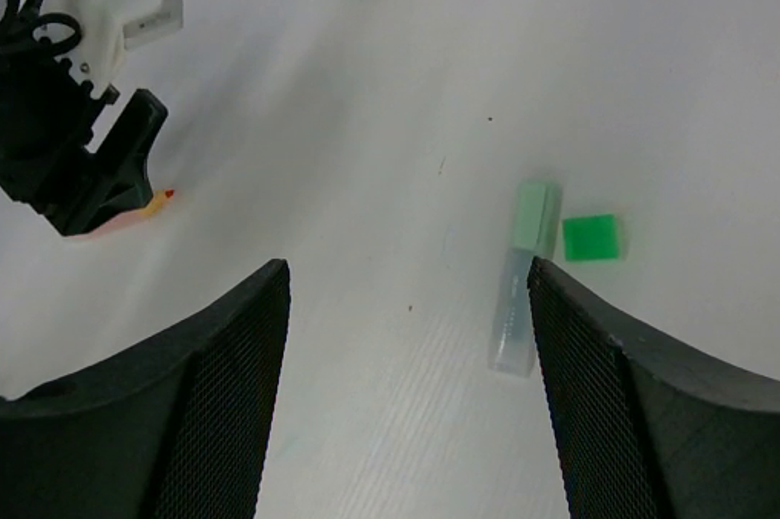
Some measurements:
Prompt: Sorting detections by x descending, would the green cap at pixel (590,238) come before or after an object sitting exactly at the image centre?
Response: before

Prompt: If the green cap at pixel (590,238) must leave the photo by the nearest side, which way does it travel, right or left?
Response: right

